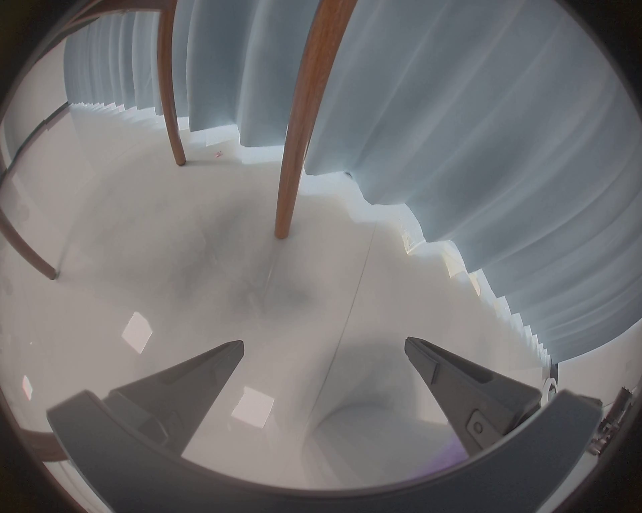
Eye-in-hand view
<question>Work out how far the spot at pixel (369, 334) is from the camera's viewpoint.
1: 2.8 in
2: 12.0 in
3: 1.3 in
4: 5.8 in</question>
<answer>2</answer>
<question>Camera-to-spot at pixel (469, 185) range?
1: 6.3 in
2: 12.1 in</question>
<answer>2</answer>
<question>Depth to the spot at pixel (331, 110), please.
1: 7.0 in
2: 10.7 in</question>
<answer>2</answer>
